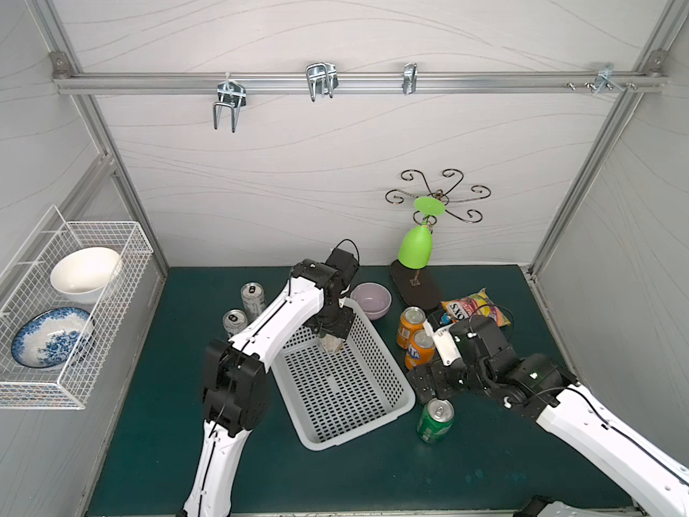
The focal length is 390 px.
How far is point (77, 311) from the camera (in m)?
0.661
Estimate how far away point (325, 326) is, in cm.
83.5
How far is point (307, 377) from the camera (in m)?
0.994
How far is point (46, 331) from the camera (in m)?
0.659
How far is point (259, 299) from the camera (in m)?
0.993
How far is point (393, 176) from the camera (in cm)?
103.0
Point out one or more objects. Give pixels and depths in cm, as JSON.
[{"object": "green soda can", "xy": [436, 419], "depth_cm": 81.2}, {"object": "orange Schweppes can", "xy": [419, 353], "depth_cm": 93.8}, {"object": "white perforated plastic basket", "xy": [338, 390], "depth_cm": 96.7}, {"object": "orange Fanta can", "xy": [412, 318], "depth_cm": 99.0}, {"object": "dark oval stand base", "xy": [414, 288], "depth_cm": 118.6}, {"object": "white ceramic bowl", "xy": [80, 275], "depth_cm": 75.8}]
